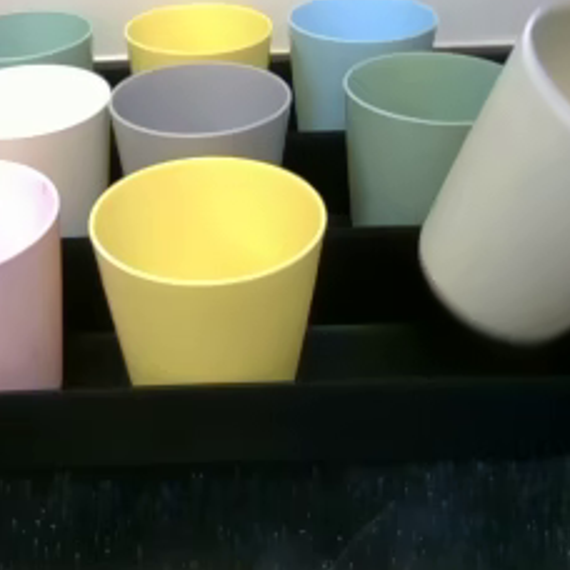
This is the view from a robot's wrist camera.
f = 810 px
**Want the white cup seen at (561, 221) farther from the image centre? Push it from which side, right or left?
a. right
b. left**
b

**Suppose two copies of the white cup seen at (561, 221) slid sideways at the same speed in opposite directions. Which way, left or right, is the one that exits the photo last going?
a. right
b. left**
b

